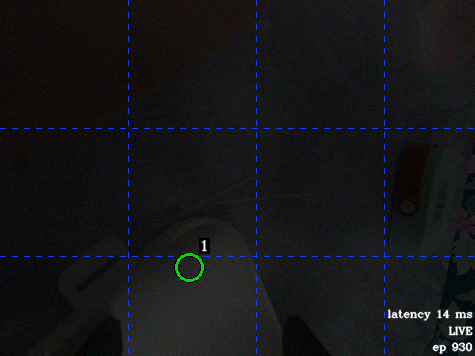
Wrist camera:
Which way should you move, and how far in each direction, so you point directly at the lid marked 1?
Left by 0.8 centimeters, up by 0.2 centimeters
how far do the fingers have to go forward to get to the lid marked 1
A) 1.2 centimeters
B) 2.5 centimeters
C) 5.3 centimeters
B)
